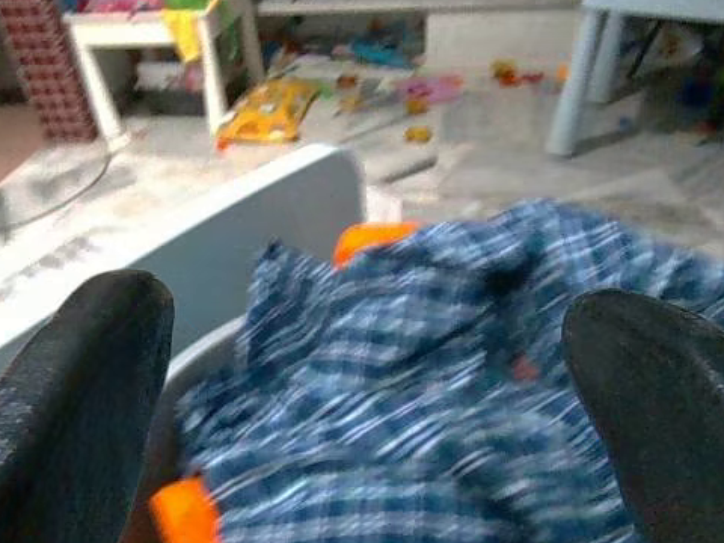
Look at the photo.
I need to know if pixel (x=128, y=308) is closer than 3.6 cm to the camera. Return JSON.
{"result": false}

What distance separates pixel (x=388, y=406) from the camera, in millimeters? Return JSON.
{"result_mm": 293}

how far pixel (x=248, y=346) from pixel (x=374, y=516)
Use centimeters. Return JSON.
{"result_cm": 19.4}

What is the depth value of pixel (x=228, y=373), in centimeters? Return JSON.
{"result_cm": 41.8}

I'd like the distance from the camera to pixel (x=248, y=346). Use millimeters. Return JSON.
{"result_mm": 420}

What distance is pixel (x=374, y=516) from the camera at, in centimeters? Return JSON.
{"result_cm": 25.4}

